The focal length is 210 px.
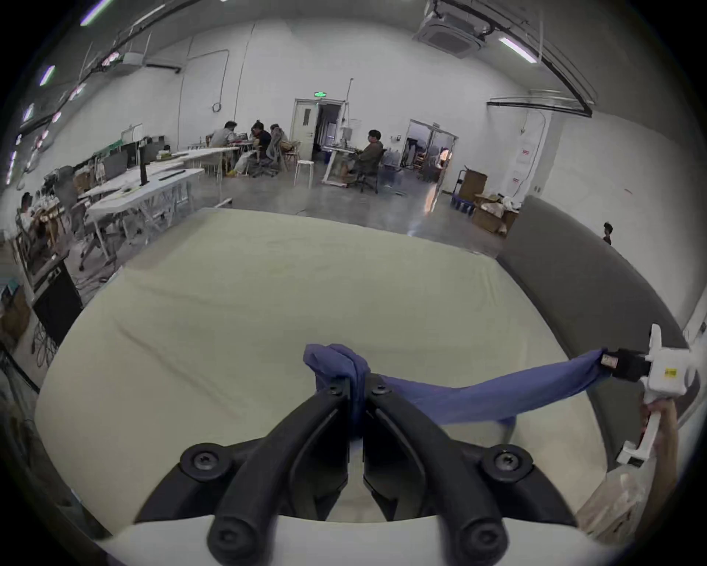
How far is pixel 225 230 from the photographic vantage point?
0.857 m

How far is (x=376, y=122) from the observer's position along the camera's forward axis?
503.6 centimetres

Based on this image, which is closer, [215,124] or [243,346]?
[243,346]

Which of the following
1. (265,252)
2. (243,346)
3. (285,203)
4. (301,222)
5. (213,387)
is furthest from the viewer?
(285,203)

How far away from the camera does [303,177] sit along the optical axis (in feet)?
13.369

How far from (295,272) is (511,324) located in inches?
34.46

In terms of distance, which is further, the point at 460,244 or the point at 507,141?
the point at 507,141

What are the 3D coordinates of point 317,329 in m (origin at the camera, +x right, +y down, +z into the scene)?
(-0.096, 0.120, 0.537)

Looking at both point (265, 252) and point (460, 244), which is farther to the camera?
point (460, 244)

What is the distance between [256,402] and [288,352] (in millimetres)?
142

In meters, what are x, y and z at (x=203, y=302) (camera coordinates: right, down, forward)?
(-0.440, 0.055, 0.512)

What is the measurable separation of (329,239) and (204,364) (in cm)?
72.4

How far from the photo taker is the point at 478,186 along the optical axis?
4.290 m

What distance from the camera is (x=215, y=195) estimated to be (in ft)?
8.580

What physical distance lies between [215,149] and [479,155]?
24.519ft

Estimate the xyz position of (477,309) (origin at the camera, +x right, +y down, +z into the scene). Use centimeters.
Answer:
(49.1, 10.2, 73.8)

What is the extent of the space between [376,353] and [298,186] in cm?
373.3

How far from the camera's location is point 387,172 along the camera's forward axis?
17.046ft

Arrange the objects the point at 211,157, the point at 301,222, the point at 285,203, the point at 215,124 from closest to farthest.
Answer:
the point at 301,222 < the point at 211,157 < the point at 285,203 < the point at 215,124

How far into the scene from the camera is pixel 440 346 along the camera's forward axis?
22.16 inches

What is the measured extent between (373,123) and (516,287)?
632.7 cm

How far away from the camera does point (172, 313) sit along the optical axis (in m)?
0.449

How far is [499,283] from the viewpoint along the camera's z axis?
0.954 meters
